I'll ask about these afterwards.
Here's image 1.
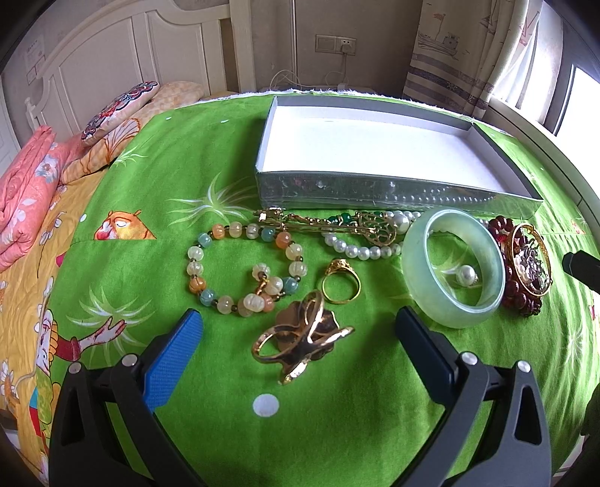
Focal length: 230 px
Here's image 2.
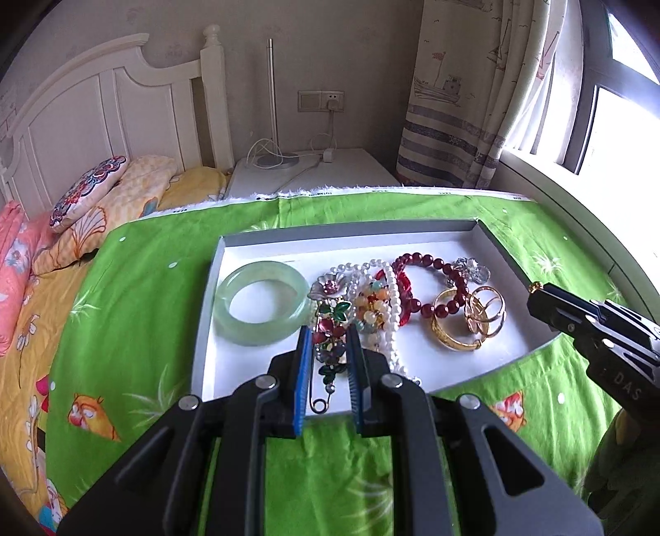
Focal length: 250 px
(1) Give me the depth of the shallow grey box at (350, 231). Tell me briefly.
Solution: Roughly 25.0 centimetres.
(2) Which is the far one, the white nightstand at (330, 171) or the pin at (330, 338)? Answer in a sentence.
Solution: The white nightstand sits farther back.
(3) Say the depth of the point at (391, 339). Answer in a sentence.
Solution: Its depth is about 17.1 centimetres.
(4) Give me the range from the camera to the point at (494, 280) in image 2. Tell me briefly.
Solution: Around 23.0 centimetres.
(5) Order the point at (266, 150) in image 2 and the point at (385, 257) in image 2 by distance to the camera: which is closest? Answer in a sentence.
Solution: Pretty sure it's the point at (385, 257) in image 2.
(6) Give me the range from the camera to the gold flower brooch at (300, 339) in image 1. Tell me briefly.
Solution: Close to 9.3 centimetres.
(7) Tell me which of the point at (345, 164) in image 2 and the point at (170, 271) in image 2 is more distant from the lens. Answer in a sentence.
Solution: The point at (345, 164) in image 2 is farther.
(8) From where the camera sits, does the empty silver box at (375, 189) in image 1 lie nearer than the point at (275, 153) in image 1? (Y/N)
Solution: Y.
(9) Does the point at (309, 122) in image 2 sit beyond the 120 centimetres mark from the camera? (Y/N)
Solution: N.
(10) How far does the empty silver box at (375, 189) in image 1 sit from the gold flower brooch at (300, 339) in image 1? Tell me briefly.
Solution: Best guess: 10.2 centimetres.
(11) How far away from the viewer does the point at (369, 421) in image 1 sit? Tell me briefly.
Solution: Maybe 8.1 centimetres.
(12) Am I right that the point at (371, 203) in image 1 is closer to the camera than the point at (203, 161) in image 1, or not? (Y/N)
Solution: Y.
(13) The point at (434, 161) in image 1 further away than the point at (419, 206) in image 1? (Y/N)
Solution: Y.
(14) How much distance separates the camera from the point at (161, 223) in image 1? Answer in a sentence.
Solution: It's 15.2 centimetres away.
